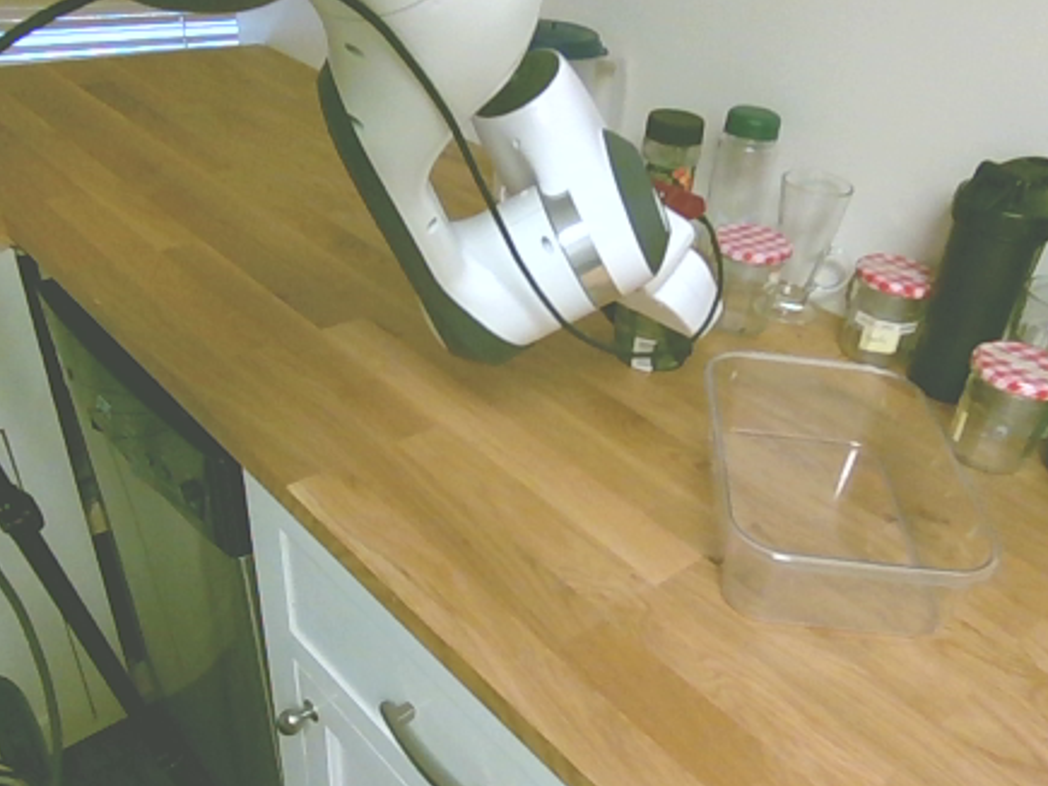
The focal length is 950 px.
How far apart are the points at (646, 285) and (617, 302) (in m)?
0.200
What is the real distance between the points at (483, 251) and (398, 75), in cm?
17.0
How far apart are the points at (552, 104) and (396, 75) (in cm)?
16.9
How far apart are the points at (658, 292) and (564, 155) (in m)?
0.142
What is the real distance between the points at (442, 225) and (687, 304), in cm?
21.2
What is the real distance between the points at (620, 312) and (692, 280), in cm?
19.2
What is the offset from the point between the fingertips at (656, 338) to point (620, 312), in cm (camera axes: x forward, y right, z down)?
0.2, -3.5, -2.6
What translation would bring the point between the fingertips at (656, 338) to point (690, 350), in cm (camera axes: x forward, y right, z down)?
-3.9, 2.8, 1.7
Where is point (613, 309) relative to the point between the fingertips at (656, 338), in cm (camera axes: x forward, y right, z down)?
-0.9, -4.3, -2.7
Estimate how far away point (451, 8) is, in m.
0.466
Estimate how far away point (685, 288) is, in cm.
74.3
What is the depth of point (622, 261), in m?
0.726
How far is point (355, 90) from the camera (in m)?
0.479
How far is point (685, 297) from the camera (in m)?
0.746
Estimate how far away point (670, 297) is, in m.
0.741
